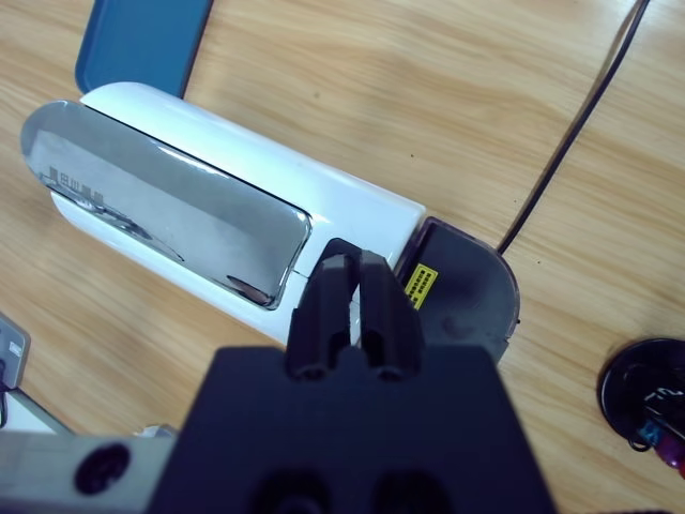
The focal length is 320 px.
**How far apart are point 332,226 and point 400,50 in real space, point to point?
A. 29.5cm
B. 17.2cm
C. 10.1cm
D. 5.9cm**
A.

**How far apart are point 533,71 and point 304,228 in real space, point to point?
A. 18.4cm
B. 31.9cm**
B.

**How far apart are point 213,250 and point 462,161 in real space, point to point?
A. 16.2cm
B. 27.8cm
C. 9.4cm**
B.

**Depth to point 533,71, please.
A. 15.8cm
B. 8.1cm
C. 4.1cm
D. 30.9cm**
D.

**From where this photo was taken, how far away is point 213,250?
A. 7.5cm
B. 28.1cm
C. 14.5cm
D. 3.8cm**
C.

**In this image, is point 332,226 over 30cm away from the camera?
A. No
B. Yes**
A.

